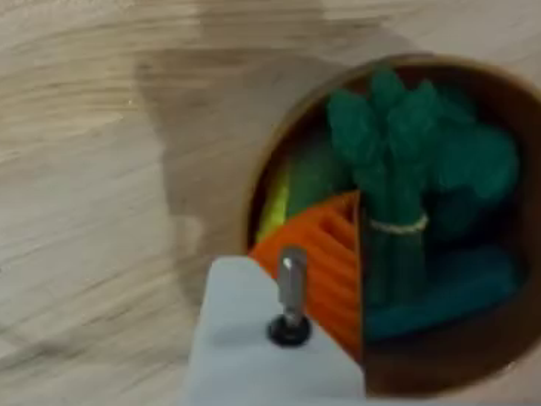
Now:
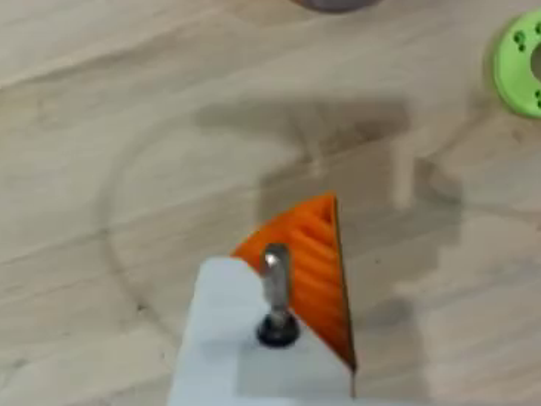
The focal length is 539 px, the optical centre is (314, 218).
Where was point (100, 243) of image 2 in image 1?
out of view
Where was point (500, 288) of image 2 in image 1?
out of view
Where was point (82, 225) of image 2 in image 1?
out of view
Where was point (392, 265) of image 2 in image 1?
out of view
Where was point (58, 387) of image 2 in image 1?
out of view
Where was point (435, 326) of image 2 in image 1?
out of view
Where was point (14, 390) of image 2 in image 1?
out of view
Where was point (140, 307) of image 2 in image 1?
out of view
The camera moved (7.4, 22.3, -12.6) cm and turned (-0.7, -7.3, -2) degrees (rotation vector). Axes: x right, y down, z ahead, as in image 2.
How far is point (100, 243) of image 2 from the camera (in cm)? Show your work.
Same point in image 1: out of view, so can't triangulate
Estimated depth ≈ 45.9 cm
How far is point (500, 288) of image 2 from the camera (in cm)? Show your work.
Same point in image 1: out of view, so can't triangulate
Estimated depth ≈ 49.9 cm
